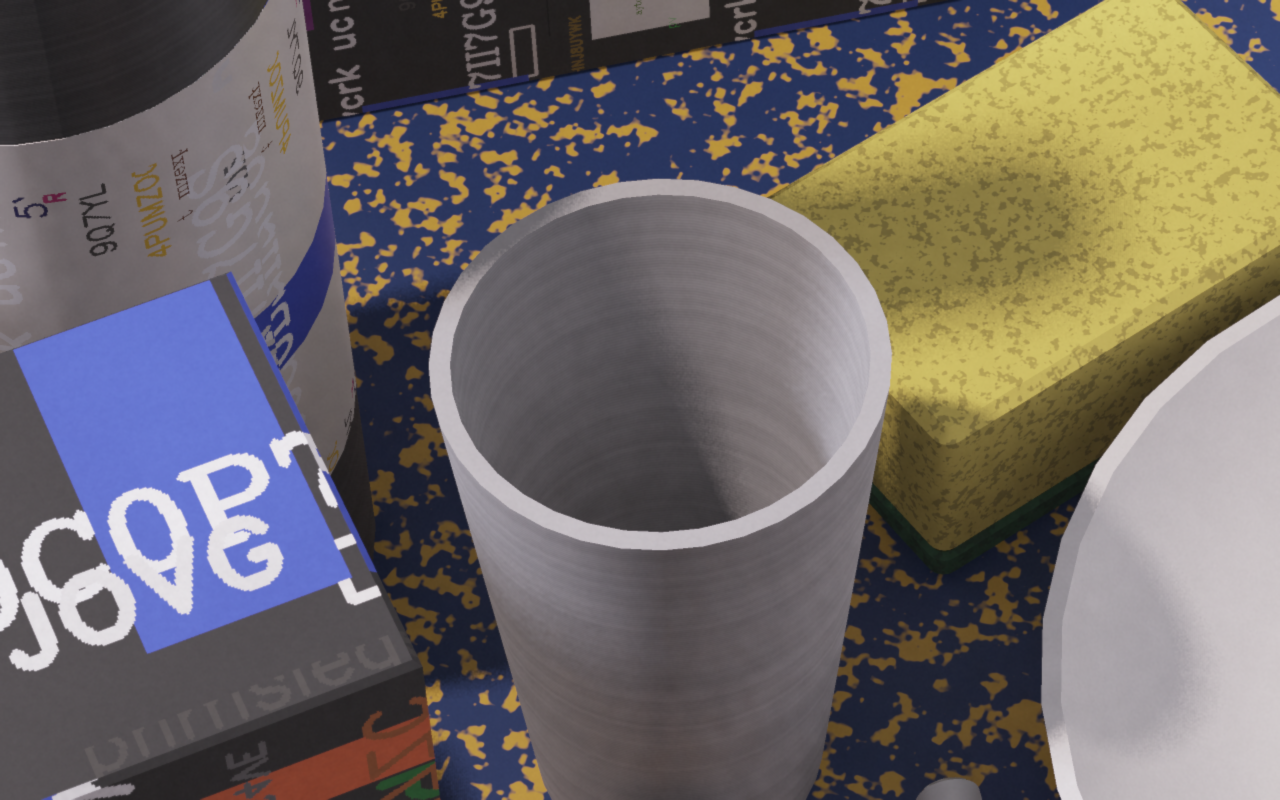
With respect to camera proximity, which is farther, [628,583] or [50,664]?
[628,583]

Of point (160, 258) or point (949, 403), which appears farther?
point (949, 403)

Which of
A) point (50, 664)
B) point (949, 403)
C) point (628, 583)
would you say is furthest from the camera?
point (949, 403)

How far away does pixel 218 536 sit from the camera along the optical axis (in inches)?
19.83

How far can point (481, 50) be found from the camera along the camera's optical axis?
0.809 metres

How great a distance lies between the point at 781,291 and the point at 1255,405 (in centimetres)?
10.3

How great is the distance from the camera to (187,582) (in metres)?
0.500

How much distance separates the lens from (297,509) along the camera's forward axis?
1.658 ft

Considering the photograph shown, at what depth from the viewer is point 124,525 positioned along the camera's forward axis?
1.656 feet

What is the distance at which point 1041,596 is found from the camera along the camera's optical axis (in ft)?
2.463

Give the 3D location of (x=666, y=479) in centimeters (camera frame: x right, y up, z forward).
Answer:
(0.4, -1.2, 71.9)

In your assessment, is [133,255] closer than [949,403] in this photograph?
Yes

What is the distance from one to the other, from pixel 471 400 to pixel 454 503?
9.7 cm

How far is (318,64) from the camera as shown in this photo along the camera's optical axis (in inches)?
31.60

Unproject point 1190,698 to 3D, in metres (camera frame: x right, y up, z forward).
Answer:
(0.087, -0.047, 0.723)

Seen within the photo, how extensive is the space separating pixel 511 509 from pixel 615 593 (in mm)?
20

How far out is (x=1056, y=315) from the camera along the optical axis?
73.5 cm

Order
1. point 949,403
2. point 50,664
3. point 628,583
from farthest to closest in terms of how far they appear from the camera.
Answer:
point 949,403, point 628,583, point 50,664

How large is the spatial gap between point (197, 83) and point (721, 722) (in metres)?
0.130

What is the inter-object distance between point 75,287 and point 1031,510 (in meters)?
0.184

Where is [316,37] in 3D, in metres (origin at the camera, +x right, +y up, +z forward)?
(-0.056, 0.063, 0.797)

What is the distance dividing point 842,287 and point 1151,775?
101 mm

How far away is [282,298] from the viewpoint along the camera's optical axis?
0.677 m
